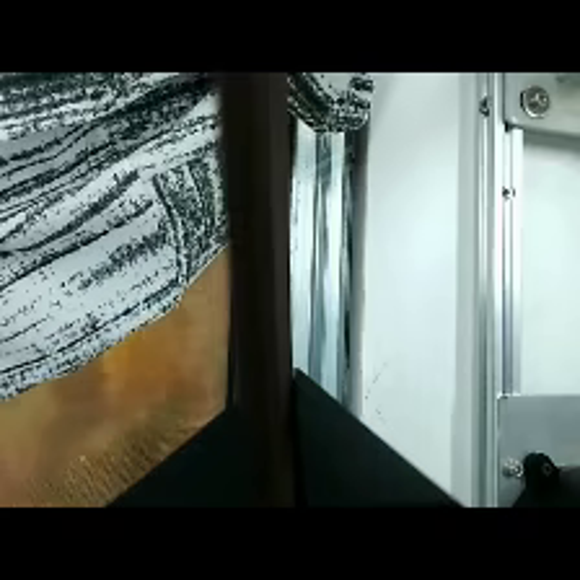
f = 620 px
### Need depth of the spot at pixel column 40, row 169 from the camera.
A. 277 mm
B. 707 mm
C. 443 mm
A

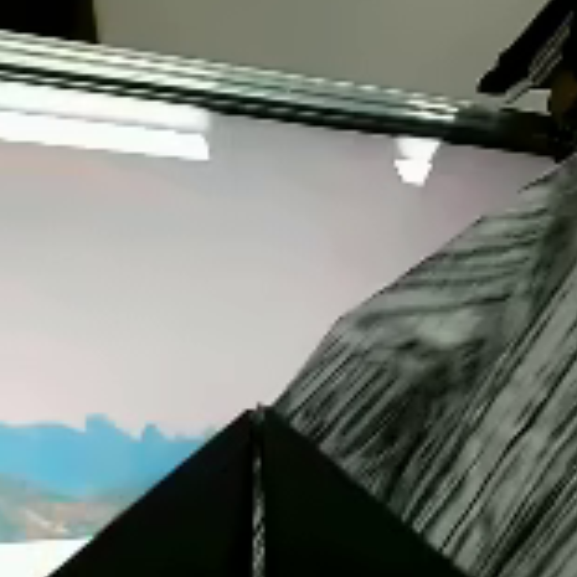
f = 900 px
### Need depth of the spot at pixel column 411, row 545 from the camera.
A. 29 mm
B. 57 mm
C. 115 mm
C

